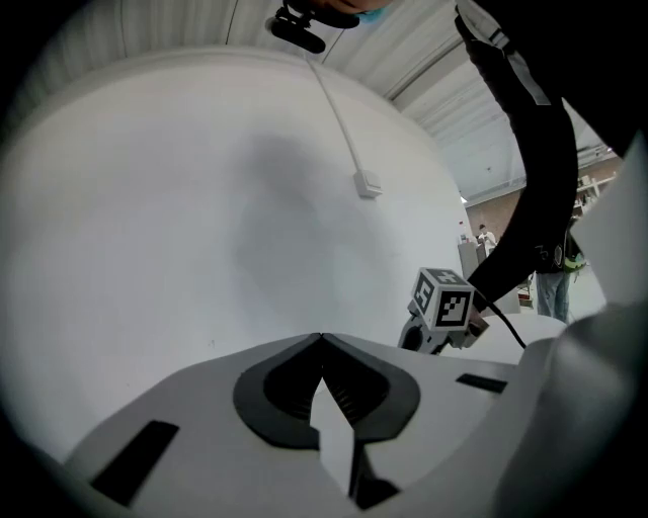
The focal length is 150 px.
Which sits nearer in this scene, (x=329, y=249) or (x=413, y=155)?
(x=329, y=249)

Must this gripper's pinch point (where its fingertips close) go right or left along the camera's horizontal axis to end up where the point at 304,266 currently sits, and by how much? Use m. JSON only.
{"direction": "left", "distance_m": 0.047}

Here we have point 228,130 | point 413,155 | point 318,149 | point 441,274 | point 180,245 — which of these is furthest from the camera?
point 413,155

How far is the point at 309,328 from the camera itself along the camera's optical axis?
1.123 feet

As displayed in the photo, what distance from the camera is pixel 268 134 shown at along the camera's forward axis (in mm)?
367

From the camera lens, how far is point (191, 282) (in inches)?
9.69

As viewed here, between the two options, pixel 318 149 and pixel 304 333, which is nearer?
pixel 304 333

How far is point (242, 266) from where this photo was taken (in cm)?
29.7

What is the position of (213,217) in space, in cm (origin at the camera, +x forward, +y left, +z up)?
(28.1, 22.9, 9.1)

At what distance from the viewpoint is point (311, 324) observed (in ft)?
1.14

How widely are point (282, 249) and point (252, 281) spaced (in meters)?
0.10

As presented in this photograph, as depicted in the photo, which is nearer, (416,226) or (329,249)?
(329,249)

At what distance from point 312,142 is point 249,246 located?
1.323ft

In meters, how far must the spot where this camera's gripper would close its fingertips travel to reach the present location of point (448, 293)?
0.16

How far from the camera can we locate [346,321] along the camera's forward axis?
391 millimetres

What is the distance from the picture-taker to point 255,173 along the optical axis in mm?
336

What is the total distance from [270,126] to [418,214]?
0.74 meters

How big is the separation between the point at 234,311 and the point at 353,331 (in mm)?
307

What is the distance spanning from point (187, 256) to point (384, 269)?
0.53 meters

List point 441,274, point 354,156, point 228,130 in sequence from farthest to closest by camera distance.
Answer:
point 354,156 → point 228,130 → point 441,274

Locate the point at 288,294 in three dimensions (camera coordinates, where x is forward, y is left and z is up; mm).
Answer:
(333, 73, -79)

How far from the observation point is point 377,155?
0.60 m

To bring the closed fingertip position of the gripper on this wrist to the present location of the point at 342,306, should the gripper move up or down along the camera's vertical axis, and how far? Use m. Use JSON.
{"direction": "down", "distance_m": 0.070}

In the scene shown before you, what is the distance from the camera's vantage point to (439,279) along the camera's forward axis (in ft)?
0.57

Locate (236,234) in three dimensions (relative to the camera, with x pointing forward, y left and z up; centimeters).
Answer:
(30.0, 18.0, 5.4)

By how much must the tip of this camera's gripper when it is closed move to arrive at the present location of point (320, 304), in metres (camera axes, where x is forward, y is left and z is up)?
(0.255, 0.009, -0.055)

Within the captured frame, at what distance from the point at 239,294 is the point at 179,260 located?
0.463ft
